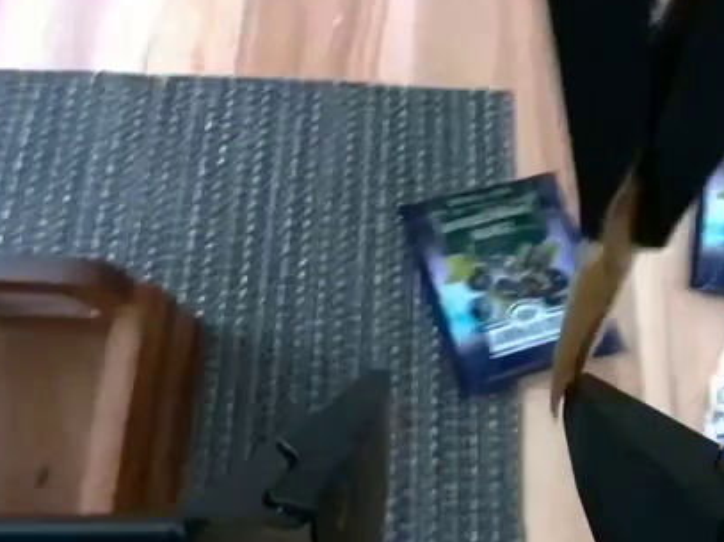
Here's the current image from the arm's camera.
Sideways move to line up with the wooden tray located at (x=15, y=395), please. In centimetres, please. Roughly is fine.
Answer:
left 15 centimetres
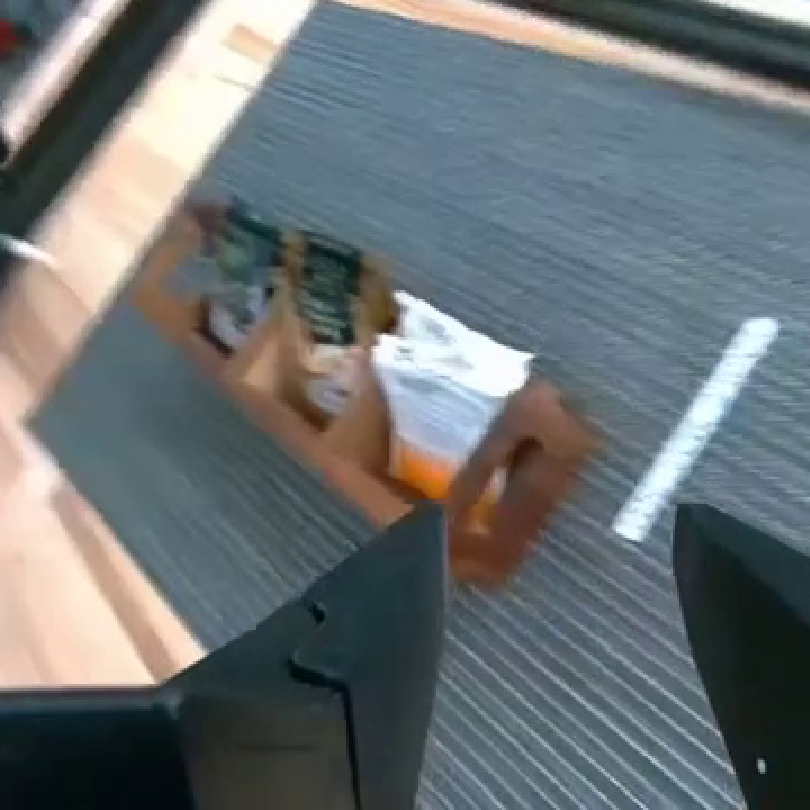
Sideways move to line up with the tray located at (x=372, y=394), please. In centimetres, please. Roughly is fine.
Answer:
left 7 centimetres
